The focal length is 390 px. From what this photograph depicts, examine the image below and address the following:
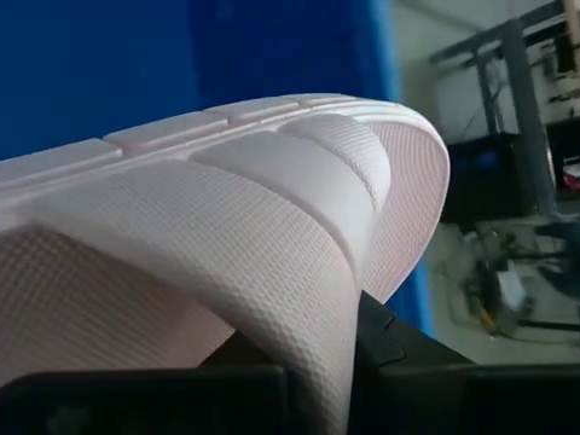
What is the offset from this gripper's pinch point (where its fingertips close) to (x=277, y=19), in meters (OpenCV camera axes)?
(-0.018, -0.173, 0.197)

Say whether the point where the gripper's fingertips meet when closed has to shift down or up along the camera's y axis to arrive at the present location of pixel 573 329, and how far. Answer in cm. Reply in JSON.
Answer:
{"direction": "down", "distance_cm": 74.7}

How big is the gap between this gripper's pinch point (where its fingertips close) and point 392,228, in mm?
56

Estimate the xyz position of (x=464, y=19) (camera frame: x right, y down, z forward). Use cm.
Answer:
(146.9, -166.5, 331.2)

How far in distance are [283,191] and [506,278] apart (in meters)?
3.365

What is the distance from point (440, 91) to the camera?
2.848 m

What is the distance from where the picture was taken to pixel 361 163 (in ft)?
0.330

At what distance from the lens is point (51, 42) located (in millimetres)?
290

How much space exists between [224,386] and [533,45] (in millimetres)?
3424

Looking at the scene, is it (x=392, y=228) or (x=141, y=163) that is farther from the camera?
(x=392, y=228)

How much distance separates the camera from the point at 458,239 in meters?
2.794

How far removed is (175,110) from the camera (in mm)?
356

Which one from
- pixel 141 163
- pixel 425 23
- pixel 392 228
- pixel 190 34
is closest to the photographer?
pixel 141 163

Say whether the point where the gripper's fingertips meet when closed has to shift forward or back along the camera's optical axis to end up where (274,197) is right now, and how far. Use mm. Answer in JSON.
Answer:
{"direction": "back", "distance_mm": 30}

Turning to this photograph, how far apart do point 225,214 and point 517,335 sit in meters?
3.751

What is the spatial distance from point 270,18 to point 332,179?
26.9cm

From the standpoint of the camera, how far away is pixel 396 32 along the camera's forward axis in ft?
8.307

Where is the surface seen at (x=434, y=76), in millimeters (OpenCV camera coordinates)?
(1028, -1005, 2815)

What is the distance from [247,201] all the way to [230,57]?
30.7 centimetres

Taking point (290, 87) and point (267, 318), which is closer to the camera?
point (267, 318)

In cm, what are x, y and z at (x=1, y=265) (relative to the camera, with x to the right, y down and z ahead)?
(-5.5, 0.9, 7.3)

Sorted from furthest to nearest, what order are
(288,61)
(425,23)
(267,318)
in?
(425,23) → (288,61) → (267,318)

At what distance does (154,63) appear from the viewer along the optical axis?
13.67 inches

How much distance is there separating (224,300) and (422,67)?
2.987 metres

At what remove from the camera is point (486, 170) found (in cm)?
237.6

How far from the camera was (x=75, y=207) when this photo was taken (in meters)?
0.072

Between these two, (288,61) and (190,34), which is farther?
(190,34)
